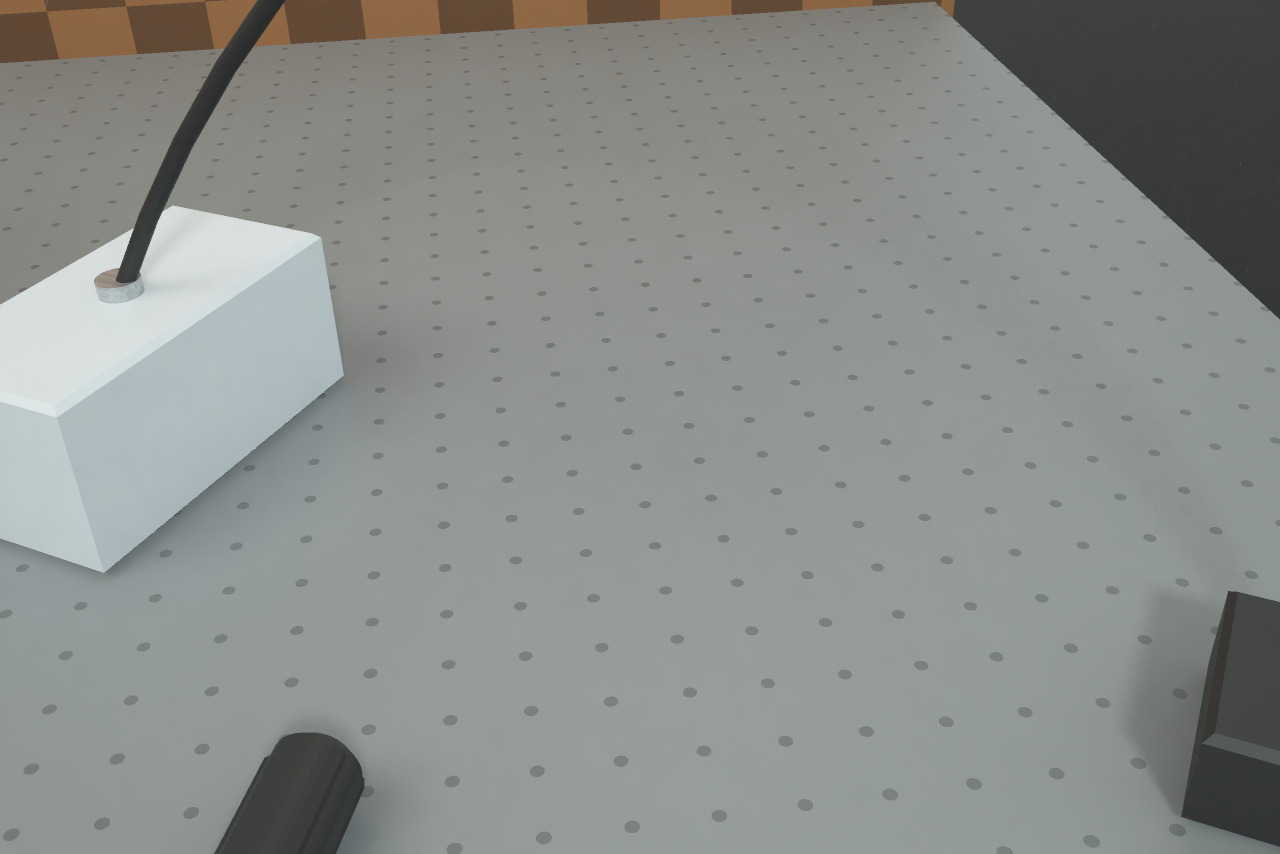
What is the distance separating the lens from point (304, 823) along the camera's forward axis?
0.937ft

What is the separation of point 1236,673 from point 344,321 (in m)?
0.326

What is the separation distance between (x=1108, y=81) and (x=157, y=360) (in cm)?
271.0

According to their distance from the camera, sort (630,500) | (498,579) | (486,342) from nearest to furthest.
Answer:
(498,579) < (630,500) < (486,342)

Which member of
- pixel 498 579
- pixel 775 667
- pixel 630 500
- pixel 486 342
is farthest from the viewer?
pixel 486 342

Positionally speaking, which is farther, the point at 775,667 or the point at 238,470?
the point at 238,470

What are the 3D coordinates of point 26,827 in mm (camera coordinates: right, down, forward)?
(-138, 90, 312)

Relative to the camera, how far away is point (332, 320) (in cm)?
45.7

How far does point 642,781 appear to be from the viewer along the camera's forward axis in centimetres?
31.9

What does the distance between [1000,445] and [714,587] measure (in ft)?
0.369

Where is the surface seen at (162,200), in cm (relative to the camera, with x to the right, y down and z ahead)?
(-13.2, -6.3, 38.4)

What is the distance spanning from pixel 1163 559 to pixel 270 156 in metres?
0.438

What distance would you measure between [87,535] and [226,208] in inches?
9.75

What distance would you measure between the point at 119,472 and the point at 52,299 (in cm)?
6.3

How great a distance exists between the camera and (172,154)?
37.3cm

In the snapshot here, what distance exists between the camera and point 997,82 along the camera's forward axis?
698mm

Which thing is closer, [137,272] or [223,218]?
[137,272]

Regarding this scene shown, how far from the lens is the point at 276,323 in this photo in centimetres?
43.1

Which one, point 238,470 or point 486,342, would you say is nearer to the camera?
point 238,470

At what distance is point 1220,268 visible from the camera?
52.5 centimetres

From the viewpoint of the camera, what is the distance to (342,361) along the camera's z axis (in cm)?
48.2

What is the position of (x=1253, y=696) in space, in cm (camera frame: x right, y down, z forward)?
(13.3, 5.8, 30.0)

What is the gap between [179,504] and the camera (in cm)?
40.7
